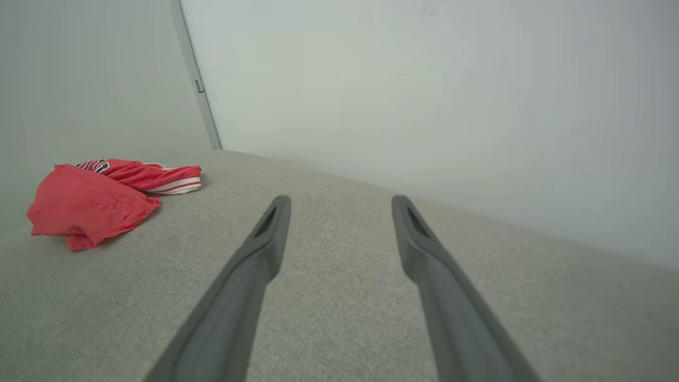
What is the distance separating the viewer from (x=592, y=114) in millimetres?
355

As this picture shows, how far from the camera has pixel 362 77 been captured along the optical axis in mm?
513

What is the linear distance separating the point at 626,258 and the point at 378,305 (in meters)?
0.31

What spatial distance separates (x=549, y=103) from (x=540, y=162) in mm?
93

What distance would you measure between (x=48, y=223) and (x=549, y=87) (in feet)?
2.27

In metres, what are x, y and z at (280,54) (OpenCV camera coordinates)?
(-0.133, -0.307, 0.593)

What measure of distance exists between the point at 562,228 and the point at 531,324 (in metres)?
0.33

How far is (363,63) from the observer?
1.642 feet

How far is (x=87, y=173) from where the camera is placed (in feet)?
1.21

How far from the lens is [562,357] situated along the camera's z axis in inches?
7.16

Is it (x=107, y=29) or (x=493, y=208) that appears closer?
(x=493, y=208)

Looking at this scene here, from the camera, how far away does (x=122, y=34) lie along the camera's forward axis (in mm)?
595

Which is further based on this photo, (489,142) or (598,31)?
(489,142)

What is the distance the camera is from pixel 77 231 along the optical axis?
11.66 inches

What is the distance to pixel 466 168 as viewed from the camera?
0.48 meters

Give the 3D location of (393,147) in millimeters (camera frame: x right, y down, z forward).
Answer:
(116, -86, 542)
